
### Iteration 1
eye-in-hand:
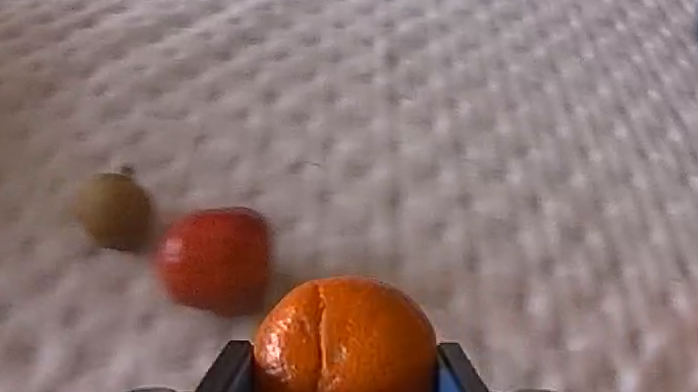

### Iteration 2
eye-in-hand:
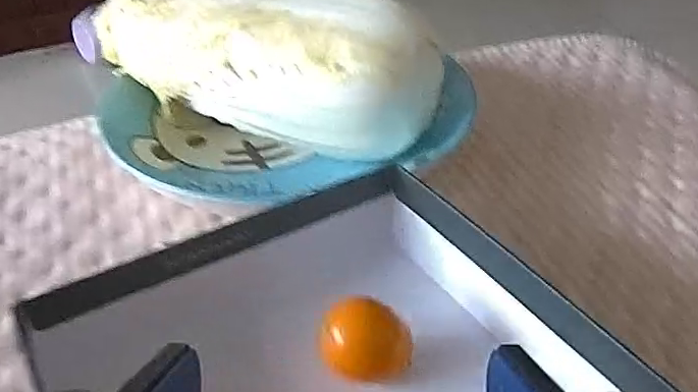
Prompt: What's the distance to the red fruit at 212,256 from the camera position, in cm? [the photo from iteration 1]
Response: 21.5 cm

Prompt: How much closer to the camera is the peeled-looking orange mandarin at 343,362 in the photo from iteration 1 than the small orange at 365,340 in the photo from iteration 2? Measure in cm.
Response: 14.0 cm

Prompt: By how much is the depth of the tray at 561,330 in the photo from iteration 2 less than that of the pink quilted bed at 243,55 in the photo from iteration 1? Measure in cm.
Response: 7.7 cm

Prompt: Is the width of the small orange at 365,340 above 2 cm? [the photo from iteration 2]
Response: yes

